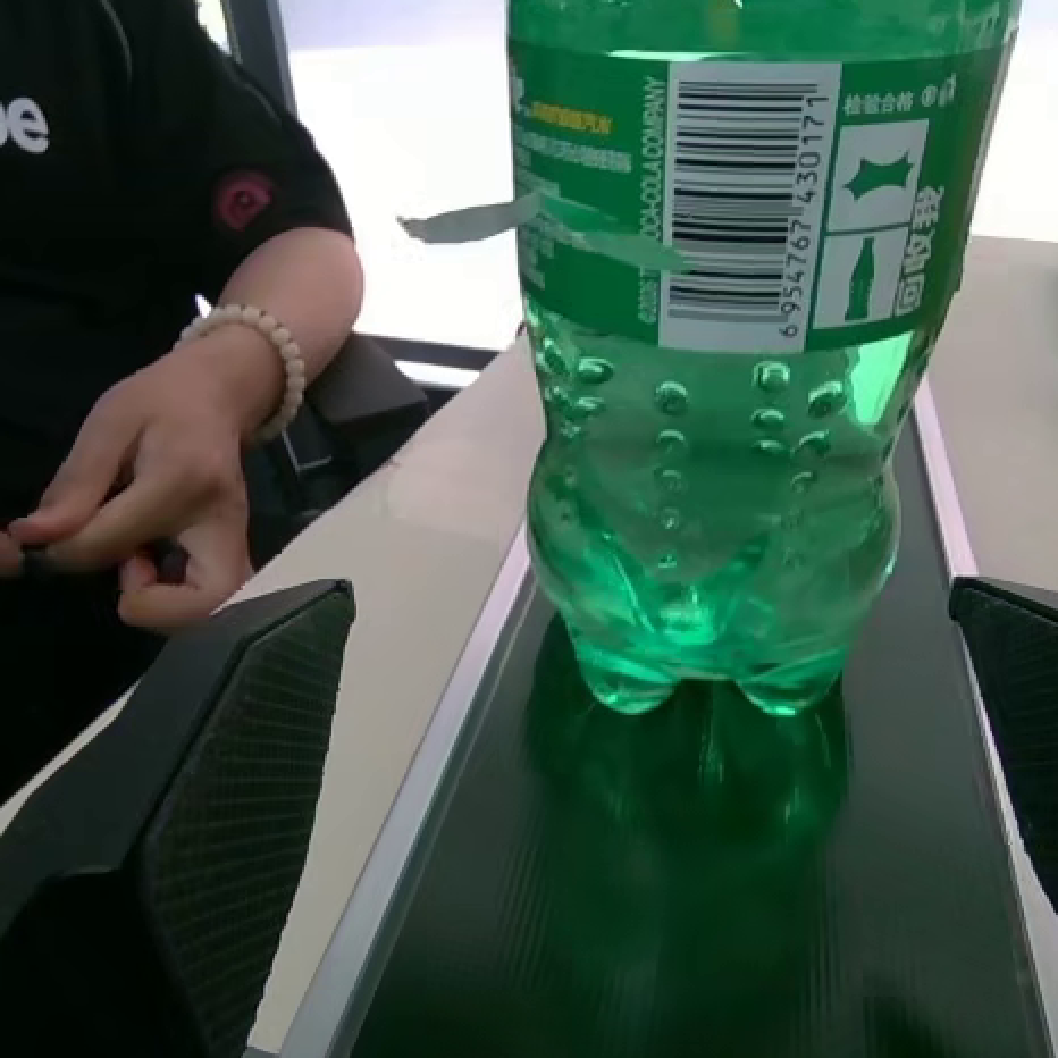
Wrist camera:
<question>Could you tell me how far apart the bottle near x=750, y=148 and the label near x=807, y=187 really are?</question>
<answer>0.7 centimetres</answer>
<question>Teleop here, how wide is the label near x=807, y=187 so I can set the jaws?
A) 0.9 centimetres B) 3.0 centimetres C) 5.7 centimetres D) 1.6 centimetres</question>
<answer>B)</answer>
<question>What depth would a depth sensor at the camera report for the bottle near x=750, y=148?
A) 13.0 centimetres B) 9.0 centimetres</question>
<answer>B)</answer>
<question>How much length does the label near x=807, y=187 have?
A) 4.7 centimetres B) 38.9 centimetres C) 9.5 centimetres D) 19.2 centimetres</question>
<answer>A)</answer>
